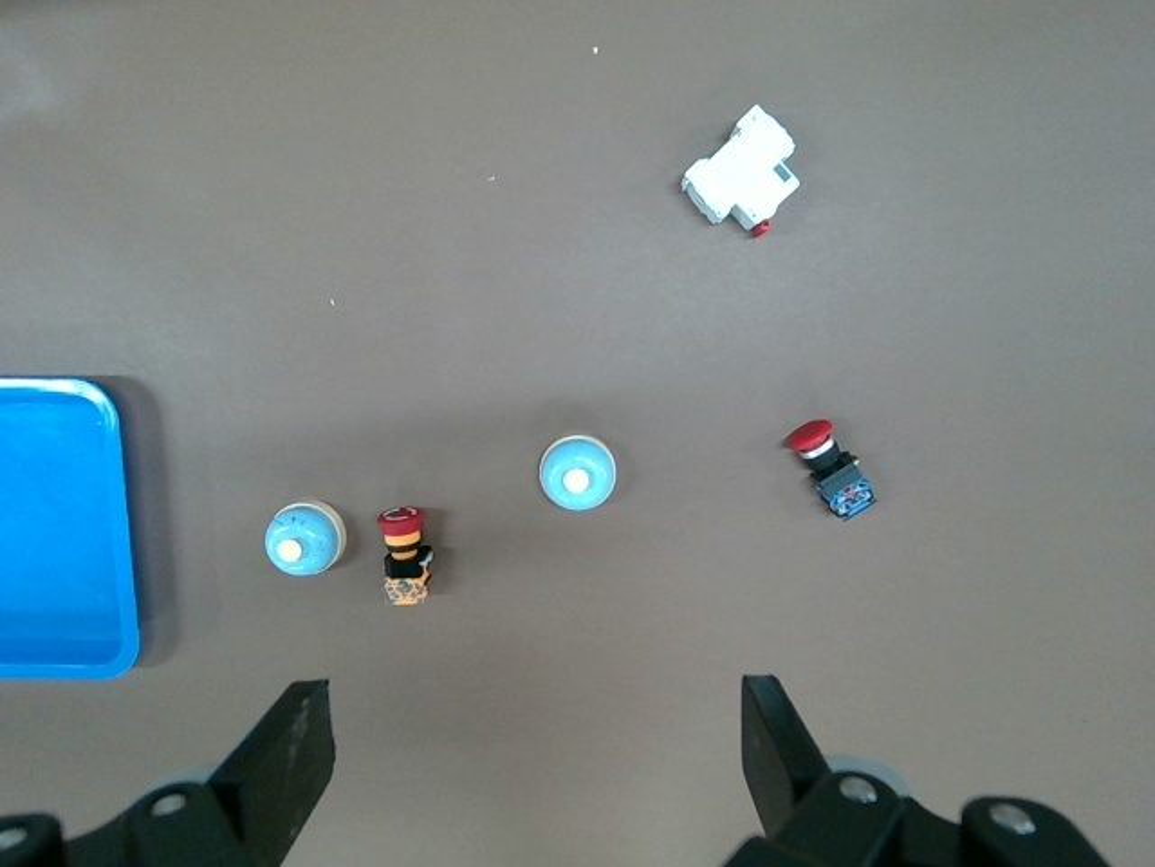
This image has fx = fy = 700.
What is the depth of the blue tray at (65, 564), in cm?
61.8
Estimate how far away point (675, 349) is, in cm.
57.7
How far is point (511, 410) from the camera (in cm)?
58.9
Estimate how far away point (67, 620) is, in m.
0.630
